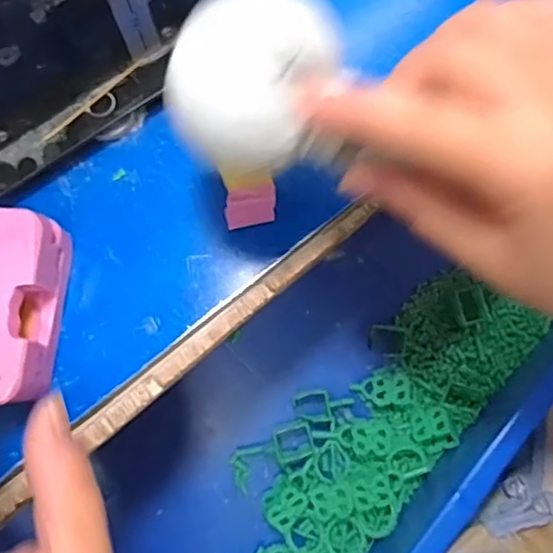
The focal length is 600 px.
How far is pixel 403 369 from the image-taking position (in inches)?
15.61

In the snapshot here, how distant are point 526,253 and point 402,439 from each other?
9.11 inches

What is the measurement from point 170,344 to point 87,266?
5.0 cm

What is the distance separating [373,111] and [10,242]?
14.5 centimetres

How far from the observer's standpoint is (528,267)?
0.187 m

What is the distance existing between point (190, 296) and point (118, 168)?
0.071m

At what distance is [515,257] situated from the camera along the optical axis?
0.188 m

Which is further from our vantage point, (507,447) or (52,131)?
(507,447)

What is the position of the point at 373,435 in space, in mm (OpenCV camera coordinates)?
(59, 89, 378)

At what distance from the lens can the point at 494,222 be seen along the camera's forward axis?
0.606ft

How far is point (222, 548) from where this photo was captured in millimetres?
390

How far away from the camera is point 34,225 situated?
235mm

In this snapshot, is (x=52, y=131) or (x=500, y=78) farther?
(x=52, y=131)

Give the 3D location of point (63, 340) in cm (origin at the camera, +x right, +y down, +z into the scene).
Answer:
(-8.8, 2.3, 26.4)

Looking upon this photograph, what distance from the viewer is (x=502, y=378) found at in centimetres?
39.0

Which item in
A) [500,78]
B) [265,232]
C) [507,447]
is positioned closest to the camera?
[500,78]

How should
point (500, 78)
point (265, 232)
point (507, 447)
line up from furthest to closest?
point (507, 447)
point (265, 232)
point (500, 78)

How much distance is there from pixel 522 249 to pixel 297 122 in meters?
0.081

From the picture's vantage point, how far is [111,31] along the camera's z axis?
0.797 ft

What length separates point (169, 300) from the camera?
0.265 meters

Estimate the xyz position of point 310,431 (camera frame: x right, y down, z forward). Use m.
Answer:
(0.022, 0.089, 0.389)

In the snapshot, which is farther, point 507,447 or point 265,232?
point 507,447

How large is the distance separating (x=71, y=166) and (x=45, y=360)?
8.9 centimetres
